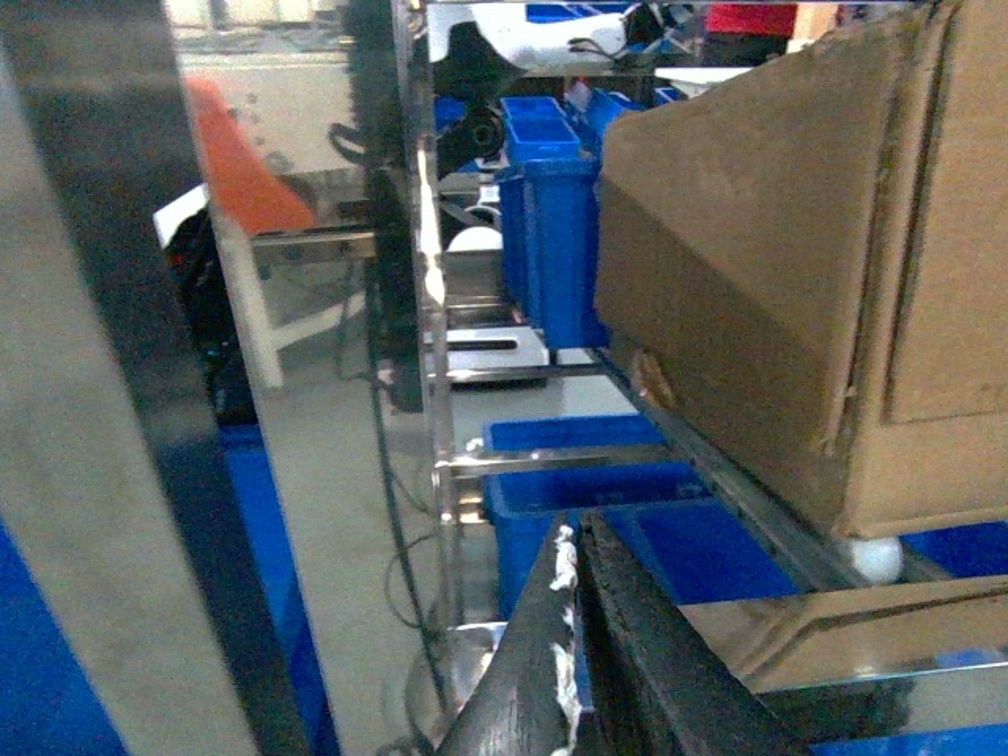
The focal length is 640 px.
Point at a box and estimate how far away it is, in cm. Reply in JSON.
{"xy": [810, 284], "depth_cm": 26.2}
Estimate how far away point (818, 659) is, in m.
0.23
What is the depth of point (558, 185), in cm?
57.4
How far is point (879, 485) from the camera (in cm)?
25.1
